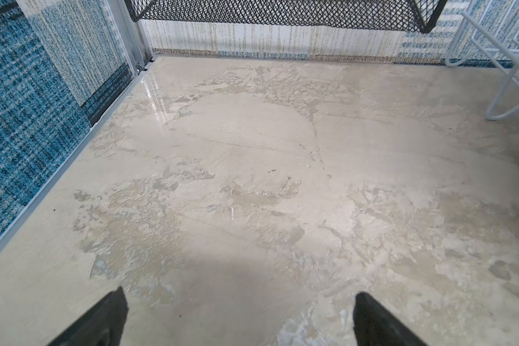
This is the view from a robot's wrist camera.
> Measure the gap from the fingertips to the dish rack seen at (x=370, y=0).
35.2 centimetres
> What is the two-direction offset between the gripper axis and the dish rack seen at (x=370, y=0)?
right 16.7 centimetres, up 13.6 centimetres
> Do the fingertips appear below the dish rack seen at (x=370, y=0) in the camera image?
yes
